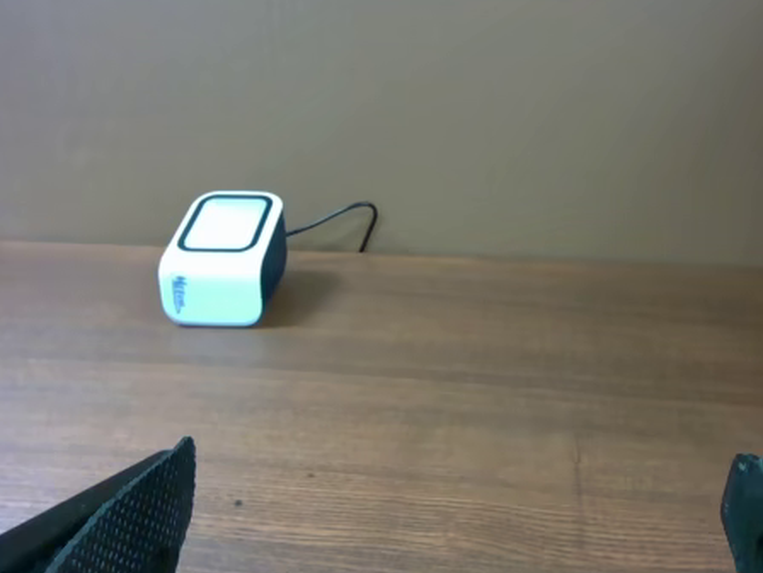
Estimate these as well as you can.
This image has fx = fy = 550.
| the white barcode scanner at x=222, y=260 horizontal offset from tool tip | Left: 8.1 inches |
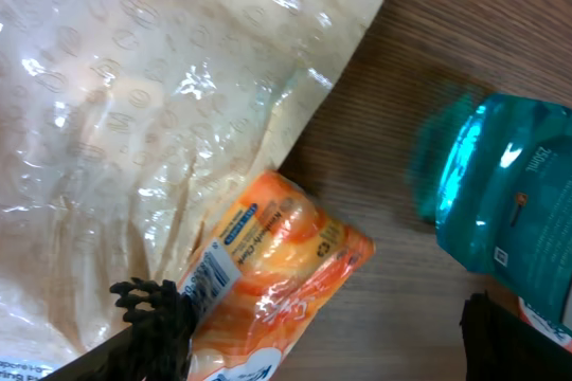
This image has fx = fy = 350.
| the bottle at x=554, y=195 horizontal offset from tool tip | Right: 2.9 inches |
